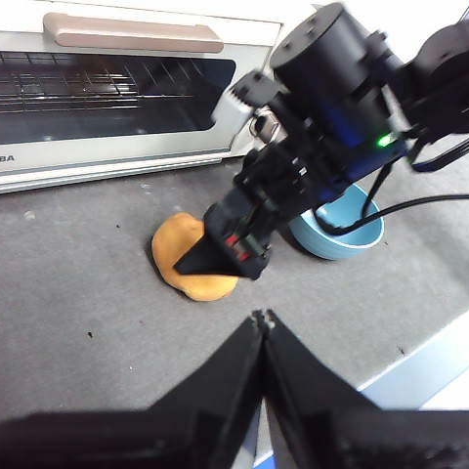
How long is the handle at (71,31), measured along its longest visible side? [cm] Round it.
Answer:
I'd put the handle at (71,31) at 13 centimeters.
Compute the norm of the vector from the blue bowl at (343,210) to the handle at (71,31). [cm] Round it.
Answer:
My estimate is 37 centimeters.
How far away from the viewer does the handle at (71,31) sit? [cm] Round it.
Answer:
30 centimeters.
